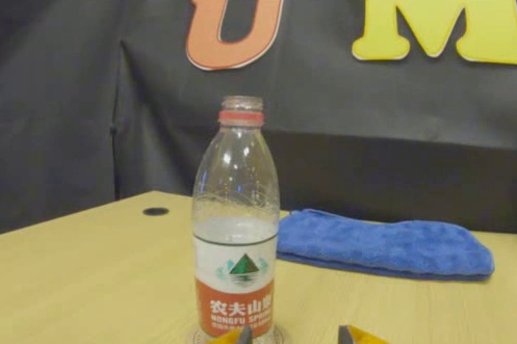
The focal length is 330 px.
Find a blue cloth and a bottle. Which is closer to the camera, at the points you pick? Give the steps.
Blue cloth: pixel (422, 249), depth ≈ 44.9 cm
Bottle: pixel (237, 205), depth ≈ 20.4 cm
Compare the depths: 20.4 < 44.9
Answer: bottle
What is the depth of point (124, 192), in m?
0.901
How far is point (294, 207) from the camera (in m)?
0.713
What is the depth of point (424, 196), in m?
0.603
